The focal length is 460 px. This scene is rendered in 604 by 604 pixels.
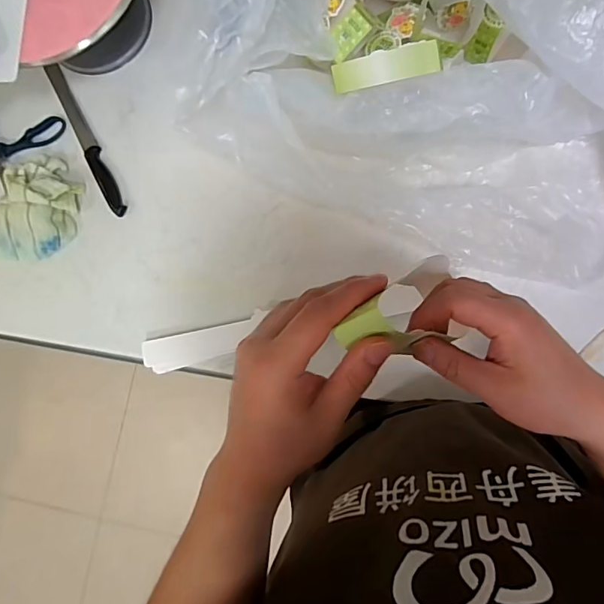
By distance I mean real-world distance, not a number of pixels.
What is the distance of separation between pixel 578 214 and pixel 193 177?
56.8 cm

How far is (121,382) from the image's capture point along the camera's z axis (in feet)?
5.422

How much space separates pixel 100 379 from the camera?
5.524 ft

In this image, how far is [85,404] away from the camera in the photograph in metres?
1.704

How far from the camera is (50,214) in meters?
0.721

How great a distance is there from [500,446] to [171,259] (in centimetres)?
52.9

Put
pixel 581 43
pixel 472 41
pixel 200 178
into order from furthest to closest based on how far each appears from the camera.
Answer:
pixel 200 178 → pixel 472 41 → pixel 581 43

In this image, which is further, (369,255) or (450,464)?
(369,255)

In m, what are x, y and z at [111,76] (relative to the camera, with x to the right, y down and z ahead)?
(-0.303, -0.369, 0.749)

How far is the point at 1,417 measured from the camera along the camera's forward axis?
182.6 centimetres

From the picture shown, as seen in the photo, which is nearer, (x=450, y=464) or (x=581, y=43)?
(x=450, y=464)

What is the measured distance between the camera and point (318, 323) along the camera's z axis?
27.3 centimetres

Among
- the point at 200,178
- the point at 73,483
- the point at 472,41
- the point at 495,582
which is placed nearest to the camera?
the point at 495,582

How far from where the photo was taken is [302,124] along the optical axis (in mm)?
583

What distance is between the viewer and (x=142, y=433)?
1.676 meters

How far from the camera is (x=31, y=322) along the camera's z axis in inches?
29.34

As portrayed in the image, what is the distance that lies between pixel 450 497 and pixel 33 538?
6.543ft

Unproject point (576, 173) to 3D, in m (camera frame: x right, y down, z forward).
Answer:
(0.392, -0.183, 0.584)

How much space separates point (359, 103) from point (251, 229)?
0.254 metres

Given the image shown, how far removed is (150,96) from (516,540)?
752mm

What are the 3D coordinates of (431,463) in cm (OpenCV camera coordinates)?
(10.7, 12.8, 37.4)

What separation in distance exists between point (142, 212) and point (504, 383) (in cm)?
60.4

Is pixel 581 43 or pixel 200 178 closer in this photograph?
pixel 581 43
